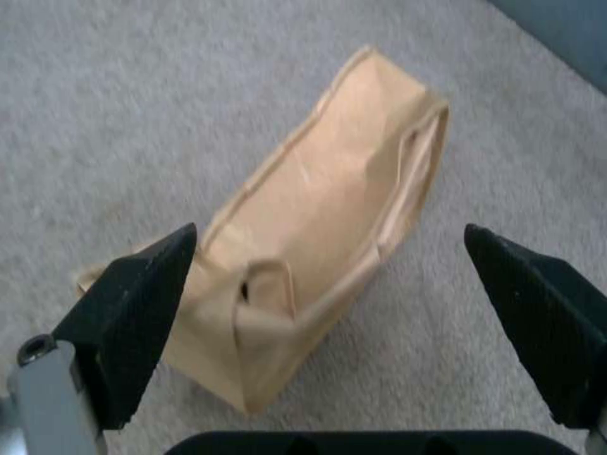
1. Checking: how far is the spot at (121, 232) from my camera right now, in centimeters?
I'd say 19.9 cm.
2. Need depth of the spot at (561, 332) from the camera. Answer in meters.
It's roughly 0.077 m from the lens.
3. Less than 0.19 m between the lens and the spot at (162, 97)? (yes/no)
No
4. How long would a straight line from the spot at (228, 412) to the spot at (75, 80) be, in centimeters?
It's about 23.8 cm.
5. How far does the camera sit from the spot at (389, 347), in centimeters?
Maybe 18.3 cm.
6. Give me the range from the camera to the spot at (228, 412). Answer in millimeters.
Its depth is about 166 mm.
